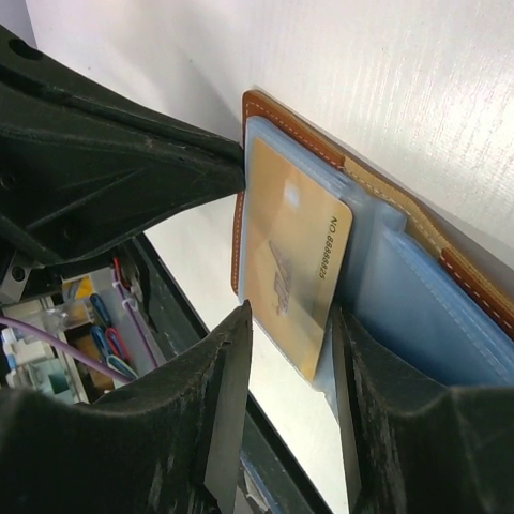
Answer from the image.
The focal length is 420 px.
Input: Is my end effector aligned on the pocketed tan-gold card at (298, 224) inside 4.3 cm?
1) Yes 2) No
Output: 1) Yes
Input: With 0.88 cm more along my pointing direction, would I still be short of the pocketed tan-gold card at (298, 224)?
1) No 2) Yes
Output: 2) Yes
